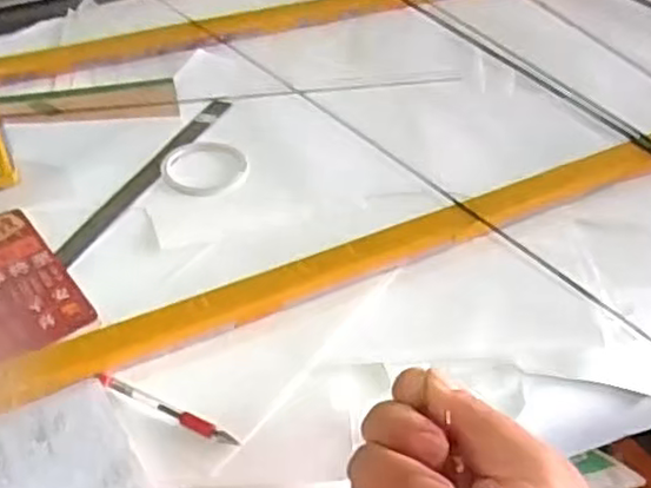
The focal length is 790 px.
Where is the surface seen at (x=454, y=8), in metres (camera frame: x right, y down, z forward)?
(0.184, -0.330, 1.143)

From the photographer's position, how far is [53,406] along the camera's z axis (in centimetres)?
59.2

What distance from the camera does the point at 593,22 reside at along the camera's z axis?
44.43 inches

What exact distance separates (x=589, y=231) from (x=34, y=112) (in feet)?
2.064

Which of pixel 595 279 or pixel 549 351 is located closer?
pixel 549 351

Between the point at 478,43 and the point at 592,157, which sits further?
the point at 478,43

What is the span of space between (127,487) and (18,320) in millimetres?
212

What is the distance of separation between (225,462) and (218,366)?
3.60 inches

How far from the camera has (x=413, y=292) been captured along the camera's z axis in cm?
69.4

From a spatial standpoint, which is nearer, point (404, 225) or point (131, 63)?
point (404, 225)

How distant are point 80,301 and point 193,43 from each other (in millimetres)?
488

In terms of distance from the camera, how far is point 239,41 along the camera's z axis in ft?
3.474

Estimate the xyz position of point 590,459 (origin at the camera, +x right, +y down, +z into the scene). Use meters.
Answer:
(0.407, 0.330, 1.175)

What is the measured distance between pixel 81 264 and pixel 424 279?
0.312 meters

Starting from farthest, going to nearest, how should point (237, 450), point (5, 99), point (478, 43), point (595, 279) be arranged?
point (478, 43), point (5, 99), point (595, 279), point (237, 450)

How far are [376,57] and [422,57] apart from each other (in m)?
0.060

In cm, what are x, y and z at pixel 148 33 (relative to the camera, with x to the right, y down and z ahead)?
(-23.5, -27.7, 108.2)

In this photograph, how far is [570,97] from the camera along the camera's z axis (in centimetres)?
97.4

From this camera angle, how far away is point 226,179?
838 mm

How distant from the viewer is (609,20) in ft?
3.735

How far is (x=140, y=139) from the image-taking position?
35.40 inches

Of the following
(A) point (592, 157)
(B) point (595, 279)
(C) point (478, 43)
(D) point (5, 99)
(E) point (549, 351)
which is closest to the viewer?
(E) point (549, 351)

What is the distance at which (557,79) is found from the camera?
100.8 cm
